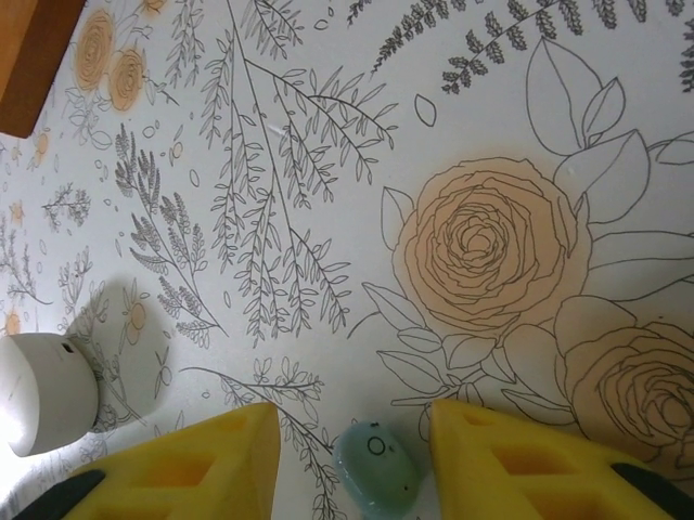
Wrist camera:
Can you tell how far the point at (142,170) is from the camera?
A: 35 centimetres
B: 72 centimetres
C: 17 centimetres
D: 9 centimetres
C

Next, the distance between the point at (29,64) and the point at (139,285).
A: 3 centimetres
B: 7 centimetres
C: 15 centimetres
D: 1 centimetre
C

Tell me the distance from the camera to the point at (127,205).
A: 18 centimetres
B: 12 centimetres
A

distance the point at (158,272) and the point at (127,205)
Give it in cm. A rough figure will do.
4 centimetres

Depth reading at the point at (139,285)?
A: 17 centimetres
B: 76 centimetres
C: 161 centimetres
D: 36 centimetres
A

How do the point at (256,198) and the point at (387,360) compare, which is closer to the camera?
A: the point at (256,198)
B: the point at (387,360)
B

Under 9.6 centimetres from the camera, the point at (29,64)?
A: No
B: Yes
A

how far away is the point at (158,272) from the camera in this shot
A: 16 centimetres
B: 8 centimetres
A

